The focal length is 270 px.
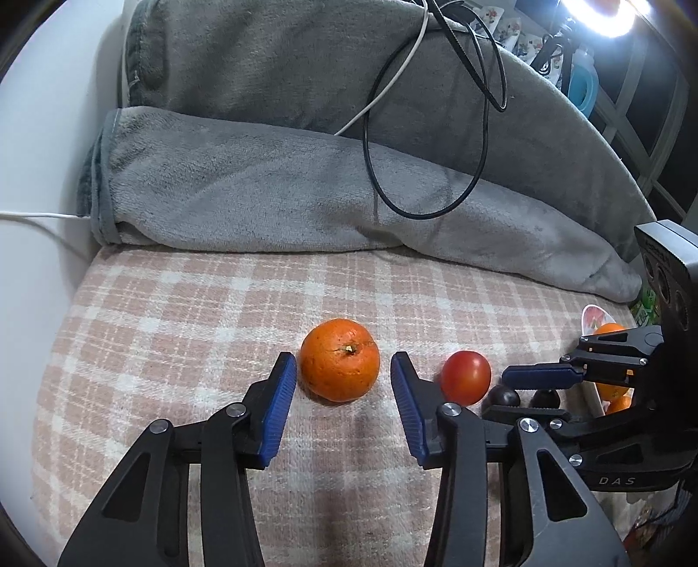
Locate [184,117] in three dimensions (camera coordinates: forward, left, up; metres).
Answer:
(0.144, 0.120, 0.129)

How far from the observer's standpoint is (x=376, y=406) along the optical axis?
0.442 feet

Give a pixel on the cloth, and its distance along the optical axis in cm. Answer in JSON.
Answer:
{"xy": [174, 314], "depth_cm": 13.6}

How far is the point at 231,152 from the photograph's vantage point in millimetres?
158

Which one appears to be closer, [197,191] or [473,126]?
[197,191]

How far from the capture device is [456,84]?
151 millimetres

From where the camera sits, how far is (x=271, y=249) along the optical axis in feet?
0.587

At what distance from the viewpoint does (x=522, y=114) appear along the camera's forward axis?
162 millimetres

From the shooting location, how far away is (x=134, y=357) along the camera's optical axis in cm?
11.2

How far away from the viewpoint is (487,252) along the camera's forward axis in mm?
222

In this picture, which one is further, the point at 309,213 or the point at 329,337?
the point at 309,213

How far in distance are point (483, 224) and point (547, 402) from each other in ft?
0.499

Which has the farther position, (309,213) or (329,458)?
(309,213)

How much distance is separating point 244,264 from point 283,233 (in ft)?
0.110

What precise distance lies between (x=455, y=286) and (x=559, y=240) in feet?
0.554

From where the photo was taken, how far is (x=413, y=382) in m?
0.093

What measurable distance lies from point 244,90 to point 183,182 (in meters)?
0.084

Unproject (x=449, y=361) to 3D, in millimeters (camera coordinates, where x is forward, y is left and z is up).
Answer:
(145, -61, -42)
